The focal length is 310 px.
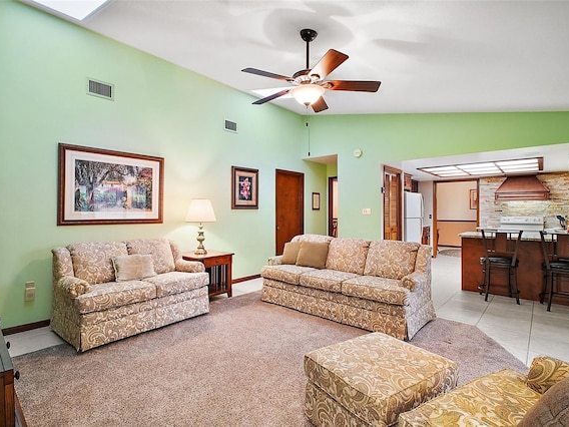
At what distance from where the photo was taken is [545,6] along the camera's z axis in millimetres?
2131

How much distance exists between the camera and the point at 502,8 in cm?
222

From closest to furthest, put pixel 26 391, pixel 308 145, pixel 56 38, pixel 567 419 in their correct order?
1. pixel 567 419
2. pixel 26 391
3. pixel 56 38
4. pixel 308 145

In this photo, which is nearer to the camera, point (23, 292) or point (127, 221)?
point (23, 292)

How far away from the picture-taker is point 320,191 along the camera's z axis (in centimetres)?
716

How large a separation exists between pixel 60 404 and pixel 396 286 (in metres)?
2.85

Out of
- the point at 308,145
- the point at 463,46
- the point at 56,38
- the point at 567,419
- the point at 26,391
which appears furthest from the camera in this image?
the point at 308,145

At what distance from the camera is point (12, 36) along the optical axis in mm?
3060

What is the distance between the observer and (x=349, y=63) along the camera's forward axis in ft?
11.8

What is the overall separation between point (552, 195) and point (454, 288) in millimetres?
3881

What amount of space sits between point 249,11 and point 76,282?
9.50ft

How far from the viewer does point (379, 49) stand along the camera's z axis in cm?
315

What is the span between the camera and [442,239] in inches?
439

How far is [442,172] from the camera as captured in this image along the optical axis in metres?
7.01

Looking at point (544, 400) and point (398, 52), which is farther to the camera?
point (398, 52)

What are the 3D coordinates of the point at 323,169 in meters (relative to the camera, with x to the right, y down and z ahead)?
(0.88, -1.00, 7.25)

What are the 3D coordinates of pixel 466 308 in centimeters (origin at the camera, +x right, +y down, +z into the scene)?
(234, 122, 409)

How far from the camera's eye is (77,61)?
137 inches

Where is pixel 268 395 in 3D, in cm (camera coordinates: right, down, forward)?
(-11, 122, 210)

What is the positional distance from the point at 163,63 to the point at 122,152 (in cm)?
140

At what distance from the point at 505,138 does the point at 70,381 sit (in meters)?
5.61

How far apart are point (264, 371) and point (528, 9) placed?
10.5 feet

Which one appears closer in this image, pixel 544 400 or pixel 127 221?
pixel 544 400
